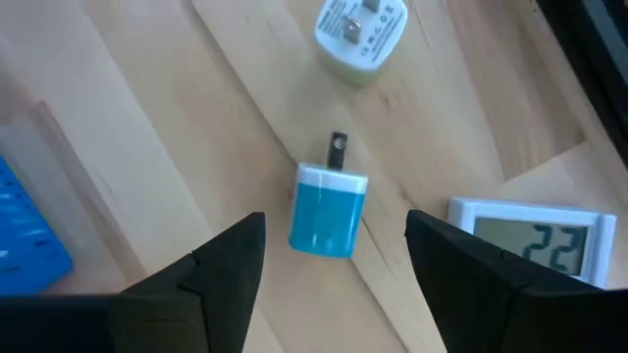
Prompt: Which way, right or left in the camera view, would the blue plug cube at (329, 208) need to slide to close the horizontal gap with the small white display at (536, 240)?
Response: right

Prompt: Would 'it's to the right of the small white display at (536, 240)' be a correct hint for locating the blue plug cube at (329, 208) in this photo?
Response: no

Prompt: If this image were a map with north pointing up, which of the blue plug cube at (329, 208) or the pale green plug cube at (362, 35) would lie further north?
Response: the pale green plug cube

